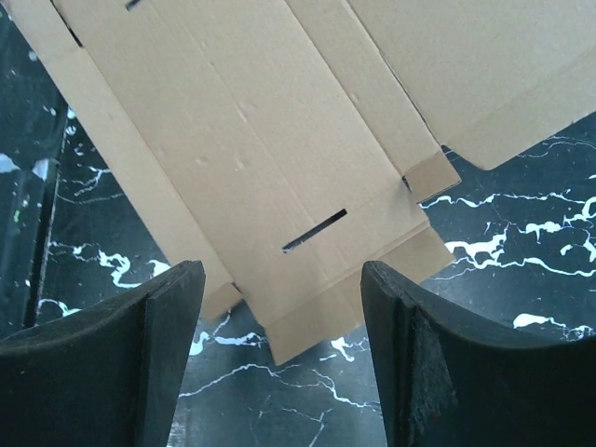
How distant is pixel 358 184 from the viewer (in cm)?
22.0

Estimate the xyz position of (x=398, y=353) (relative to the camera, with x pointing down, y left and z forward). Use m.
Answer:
(0.035, -0.027, 0.100)

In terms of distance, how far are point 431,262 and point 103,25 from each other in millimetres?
252

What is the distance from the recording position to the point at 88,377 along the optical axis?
0.07 meters

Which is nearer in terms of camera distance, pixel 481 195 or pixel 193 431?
pixel 193 431

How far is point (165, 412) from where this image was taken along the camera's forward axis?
0.11 metres

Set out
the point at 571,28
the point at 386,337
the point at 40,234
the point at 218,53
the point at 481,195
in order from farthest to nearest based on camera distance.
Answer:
the point at 481,195 > the point at 40,234 > the point at 218,53 > the point at 571,28 > the point at 386,337

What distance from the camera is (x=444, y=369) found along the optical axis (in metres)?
0.08

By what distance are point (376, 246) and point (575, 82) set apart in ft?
0.43

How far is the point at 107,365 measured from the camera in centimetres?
7.7

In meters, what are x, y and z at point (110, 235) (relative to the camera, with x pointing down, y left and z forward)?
(0.006, 0.130, 0.252)

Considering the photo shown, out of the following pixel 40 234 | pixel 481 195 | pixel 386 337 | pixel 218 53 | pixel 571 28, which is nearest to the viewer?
pixel 386 337

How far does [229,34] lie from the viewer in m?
0.22

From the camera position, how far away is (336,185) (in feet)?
0.73

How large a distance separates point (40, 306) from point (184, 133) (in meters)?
0.15

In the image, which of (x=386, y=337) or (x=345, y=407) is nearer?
(x=386, y=337)

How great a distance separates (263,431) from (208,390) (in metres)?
0.04

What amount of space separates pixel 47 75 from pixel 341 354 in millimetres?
299

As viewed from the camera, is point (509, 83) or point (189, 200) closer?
point (509, 83)

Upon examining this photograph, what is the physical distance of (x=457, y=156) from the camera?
28.5cm

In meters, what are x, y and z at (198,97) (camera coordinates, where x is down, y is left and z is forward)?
(-0.080, 0.062, 0.226)

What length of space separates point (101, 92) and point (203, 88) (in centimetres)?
6.6

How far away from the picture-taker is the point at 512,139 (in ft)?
0.64
